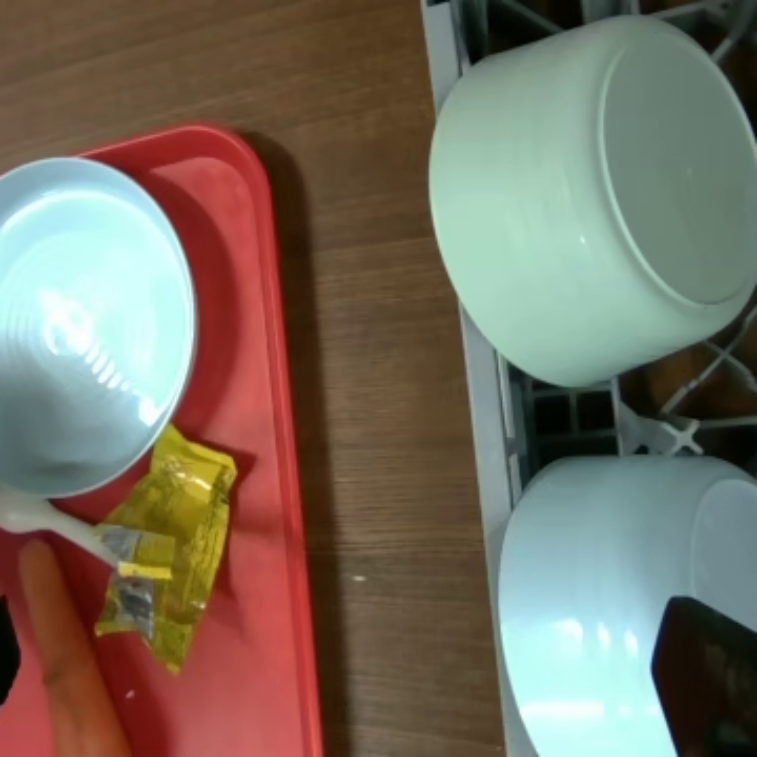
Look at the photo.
> Would someone who claims the yellow wrapper @ 177,507 lies right of the image centre be mistaken?
yes
> Suppose wrapping paper unrolled sideways across the frame reached the yellow wrapper @ 177,507 first and the white spoon @ 24,514 second. Which edge, left or right, did it start at?
right
> Suppose the white spoon @ 24,514 gets flicked horizontally so it crosses the whole picture before leaving. Does it go left or right?
right
